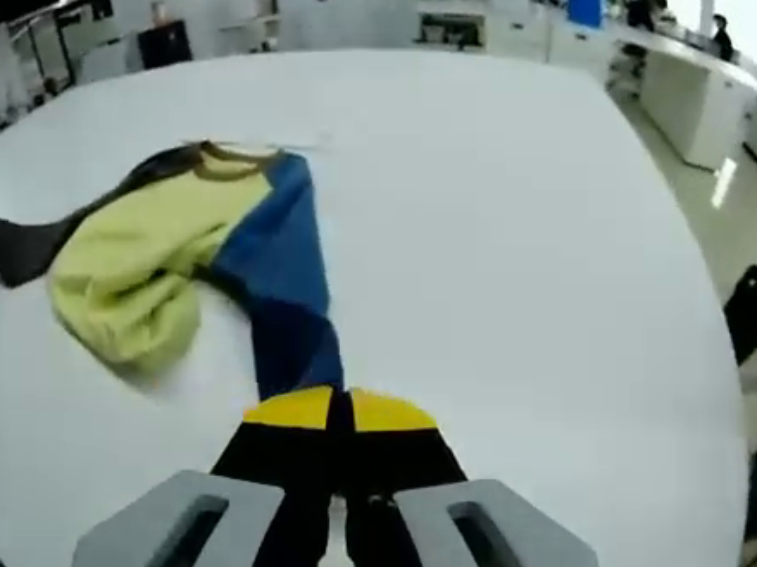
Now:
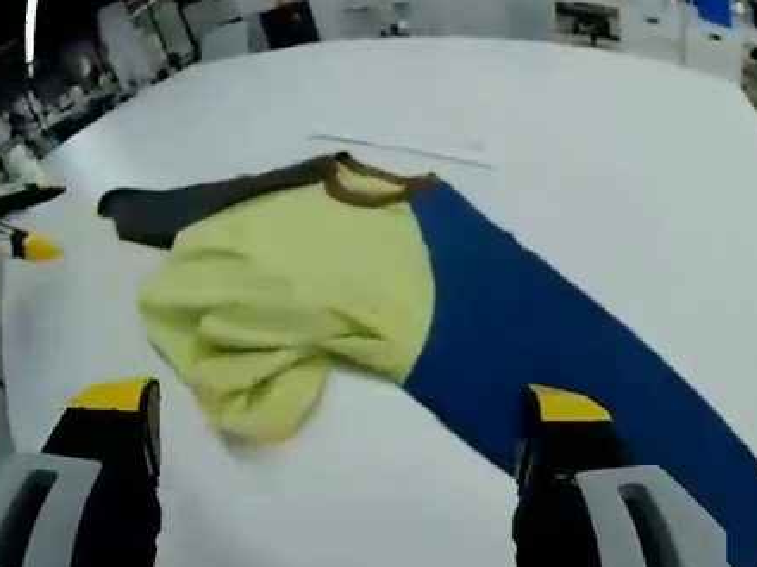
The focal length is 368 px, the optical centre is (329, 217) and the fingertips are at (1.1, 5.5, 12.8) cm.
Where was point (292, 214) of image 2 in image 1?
[168, 196]
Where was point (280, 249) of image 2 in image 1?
[159, 219]
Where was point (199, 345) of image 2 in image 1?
[96, 298]
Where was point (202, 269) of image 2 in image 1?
[96, 245]
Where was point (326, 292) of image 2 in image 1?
[196, 240]
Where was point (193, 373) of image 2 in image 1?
[94, 321]
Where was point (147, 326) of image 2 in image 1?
[53, 299]
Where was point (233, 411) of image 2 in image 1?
[134, 338]
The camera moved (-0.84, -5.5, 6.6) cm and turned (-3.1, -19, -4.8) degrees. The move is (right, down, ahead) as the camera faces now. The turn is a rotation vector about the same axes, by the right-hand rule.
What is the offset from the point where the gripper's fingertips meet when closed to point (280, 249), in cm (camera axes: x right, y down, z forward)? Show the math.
Match in image 1: (159, 219)
Lens distortion: small
Corrected for the turn = (159, 219) rotated by (3.1, 19, 4.8) degrees = (293, 191)
Parallax in y = 191 - 249 = -58 px
Pixels from centre = 191 - 217 = -26 px
Depth = (focal length × move down - pixels from centre × move ahead) / parallax = (368 × (-5.5) - (-26) × 6.6) / (-58) = (-2024 - (-171.6)) / (-58) = -1852.4 / (-58) = 31.9 cm
Right of the camera = (x - centre x) × depth / focal length = (280 - 329) × 31.9 / 368 = -4.2 cm
Down from the camera = (y - centre y) × depth / focal length = (249 - 217) × 31.9 / 368 = 2.8 cm
From the fingertips = (right, down, depth) - fingertips = (-4.2, 2.8, 31.9) - (1.1, 5.5, 12.8) = (-5.3, -2.7, 19.1) cm
If I closed now, would that point be between the fingertips? no
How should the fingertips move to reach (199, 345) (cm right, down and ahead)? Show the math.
Match in image 1: (96, 298)
Lens distortion: large, but it mostly cancels out here
Corrected for the turn = (96, 298) rotated by (3.1, 19, 4.8) degrees = (239, 256)
Parallax in y = 256 - 345 = -89 px
Pixels from centre = 256 - 217 = 39 px
Depth = (focal length × move down - pixels from centre × move ahead) / parallax = (368 × (-5.5) - 39 × 6.6) / (-89) = (-2024 - 257.4) / (-89) = -2281.4 / (-89) = 25.6 cm
Right of the camera ≈ -9.9 cm
Down from the camera ≈ 9.7 cm
From the fingertips = (right, down, depth) - fingertips = (-9.9, 9.7, 25.6) - (1.1, 5.5, 12.8) = (-11.0, 4.2, 12.8) cm
If I closed now, would that point be between the fingertips? no
